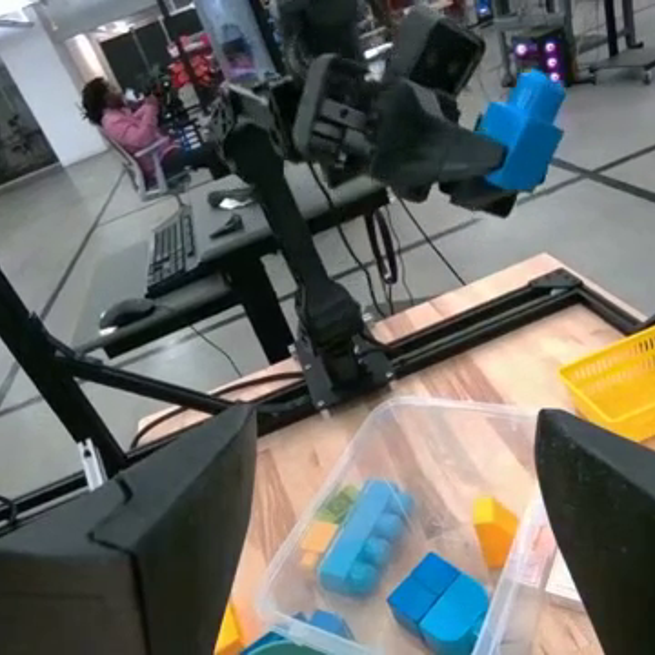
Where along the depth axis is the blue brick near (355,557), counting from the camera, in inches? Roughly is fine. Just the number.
23
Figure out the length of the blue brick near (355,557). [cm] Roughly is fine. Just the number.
12
